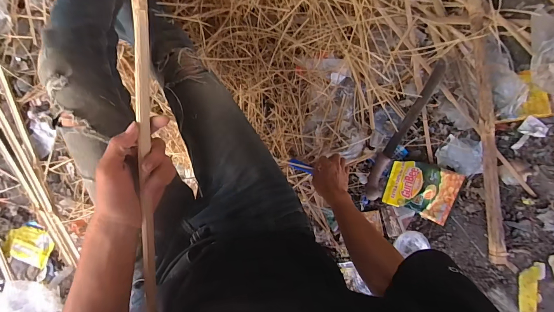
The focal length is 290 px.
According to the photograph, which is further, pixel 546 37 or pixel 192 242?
pixel 546 37

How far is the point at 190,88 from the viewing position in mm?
610

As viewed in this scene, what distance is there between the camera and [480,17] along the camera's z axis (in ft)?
2.477

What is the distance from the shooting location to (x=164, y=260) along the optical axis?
491 mm

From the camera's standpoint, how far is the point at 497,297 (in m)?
0.725

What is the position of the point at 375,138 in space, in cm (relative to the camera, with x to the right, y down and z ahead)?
(27.4, -4.7, 81.6)

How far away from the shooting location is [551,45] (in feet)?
2.363

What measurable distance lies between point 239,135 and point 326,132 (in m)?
0.356

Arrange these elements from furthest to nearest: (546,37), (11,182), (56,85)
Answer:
(11,182) → (546,37) → (56,85)

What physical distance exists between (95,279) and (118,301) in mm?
47

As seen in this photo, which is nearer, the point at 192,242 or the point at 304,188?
the point at 192,242

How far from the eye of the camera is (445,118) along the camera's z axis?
79.4 cm

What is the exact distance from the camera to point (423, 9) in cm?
83.7

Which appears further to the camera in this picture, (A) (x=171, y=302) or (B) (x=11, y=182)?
(B) (x=11, y=182)

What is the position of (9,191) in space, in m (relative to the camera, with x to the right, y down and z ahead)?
(-0.813, 0.109, 0.873)

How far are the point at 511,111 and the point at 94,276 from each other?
967 mm

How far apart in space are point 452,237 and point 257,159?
58.4 centimetres

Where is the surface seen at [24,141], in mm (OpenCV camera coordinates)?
(-743, -43, 852)

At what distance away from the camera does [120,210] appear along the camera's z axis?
0.345 metres

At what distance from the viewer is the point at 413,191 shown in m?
0.781

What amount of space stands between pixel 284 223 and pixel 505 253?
23.95 inches

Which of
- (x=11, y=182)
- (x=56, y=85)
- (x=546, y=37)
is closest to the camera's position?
(x=56, y=85)

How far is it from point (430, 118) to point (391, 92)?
0.128 meters
